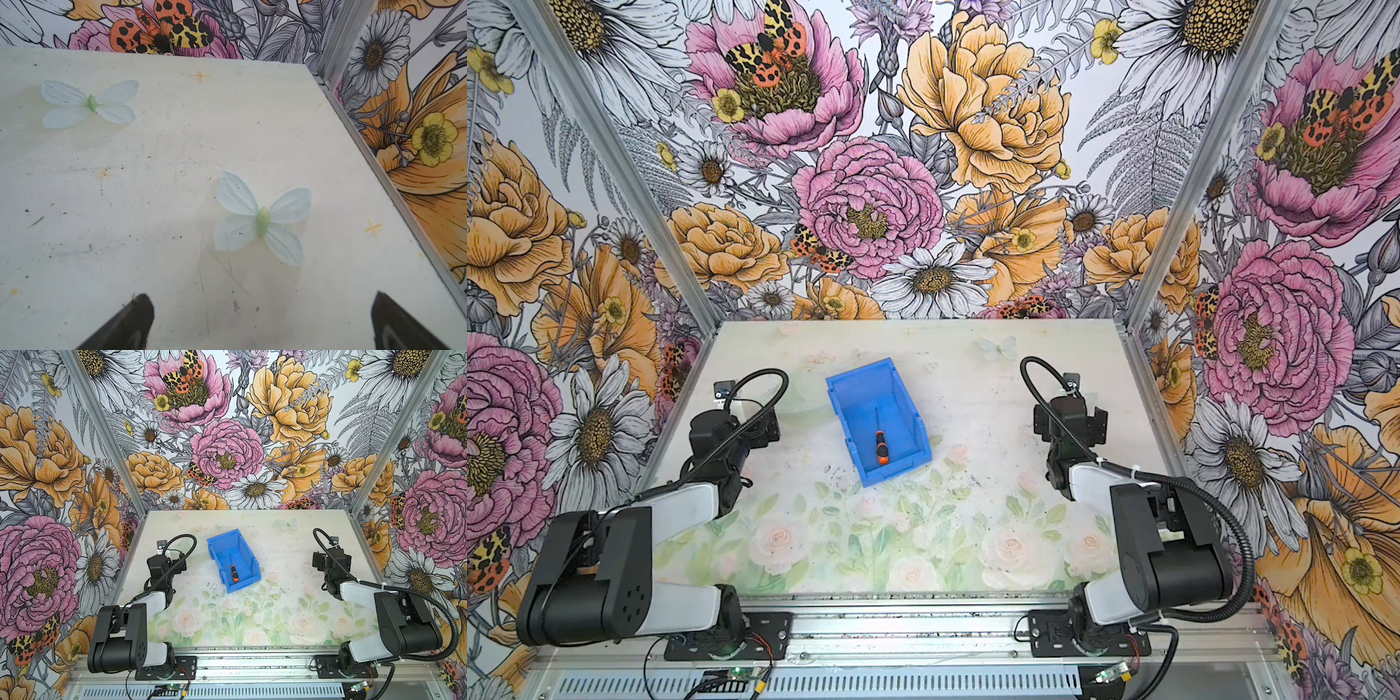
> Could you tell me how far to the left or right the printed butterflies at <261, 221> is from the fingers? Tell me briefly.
Maybe 0.2 centimetres right.
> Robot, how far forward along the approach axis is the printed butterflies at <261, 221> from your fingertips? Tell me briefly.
11.5 centimetres along the approach axis.
